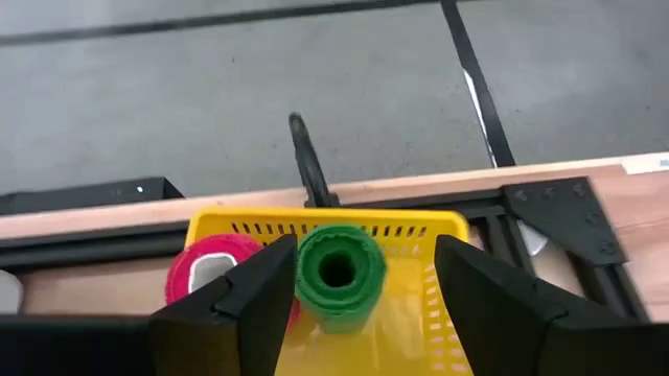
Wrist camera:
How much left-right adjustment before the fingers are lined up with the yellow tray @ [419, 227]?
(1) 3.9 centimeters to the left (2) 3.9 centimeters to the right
(2) 3.9 centimeters to the right
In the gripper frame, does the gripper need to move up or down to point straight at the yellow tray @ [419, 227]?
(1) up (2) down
(2) down
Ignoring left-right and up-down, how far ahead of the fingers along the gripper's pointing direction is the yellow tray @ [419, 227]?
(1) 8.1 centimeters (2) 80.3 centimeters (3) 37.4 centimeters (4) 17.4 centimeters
(1) 8.1 centimeters
